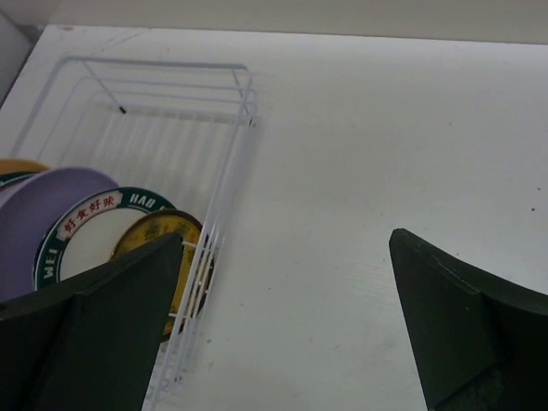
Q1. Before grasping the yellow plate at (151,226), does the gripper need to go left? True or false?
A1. True

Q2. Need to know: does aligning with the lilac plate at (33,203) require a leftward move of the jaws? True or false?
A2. True

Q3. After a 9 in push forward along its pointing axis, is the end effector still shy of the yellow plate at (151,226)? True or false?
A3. False

